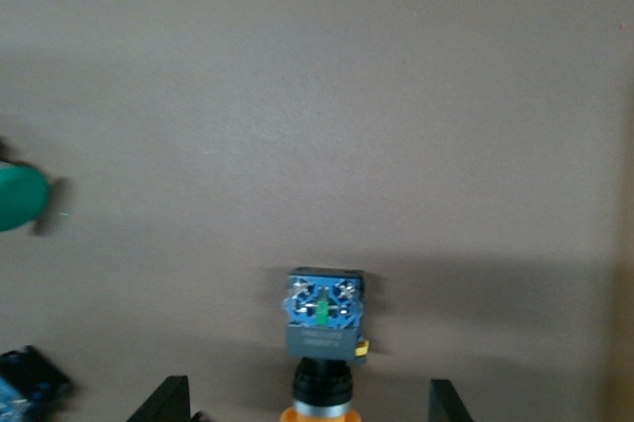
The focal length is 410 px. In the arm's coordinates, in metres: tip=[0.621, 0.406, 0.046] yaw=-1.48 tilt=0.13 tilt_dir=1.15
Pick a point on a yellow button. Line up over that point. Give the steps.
Yellow button: pixel (321, 348)
Where the gripper would land: (323, 364)
Offset right in the image: about 0.000 m
Offset up in the image: about 0.009 m
Image right, in the arm's axes = (cos(yaw), sin(yaw)) = (cos(-1.48), sin(-1.48)) = (0.091, -0.996)
Image up, in the arm's axes = (-sin(yaw), cos(yaw)) = (0.996, 0.091)
Move = offset right * image right + offset up * image up = 0.000 * (0.091, -0.996) + 0.009 * (0.996, 0.091) = (0.009, 0.001) m
Target = tip + move = (0.621, 0.406) + (0.009, 0.001) = (0.630, 0.407) m
Length of the move = sqrt(0.009^2 + 0.001^2) = 0.009 m
Lined up before moving (within 0.02 m)? 0.009 < 0.02, so yes
